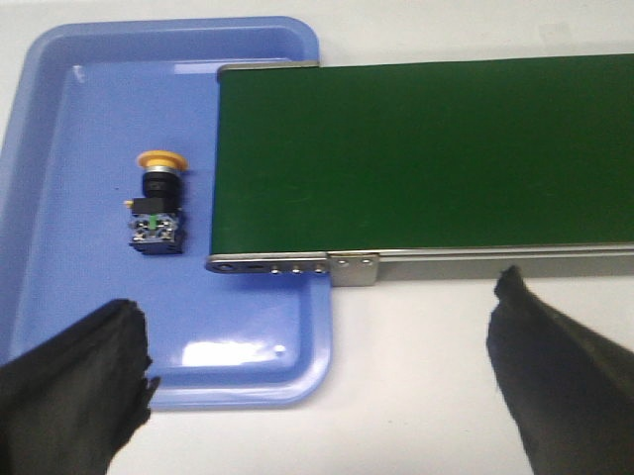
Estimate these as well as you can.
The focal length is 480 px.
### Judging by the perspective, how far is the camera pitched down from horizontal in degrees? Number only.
68

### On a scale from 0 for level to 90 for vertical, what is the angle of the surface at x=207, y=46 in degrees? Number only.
75

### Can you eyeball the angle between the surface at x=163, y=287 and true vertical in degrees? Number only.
89

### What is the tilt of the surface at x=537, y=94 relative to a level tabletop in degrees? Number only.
1

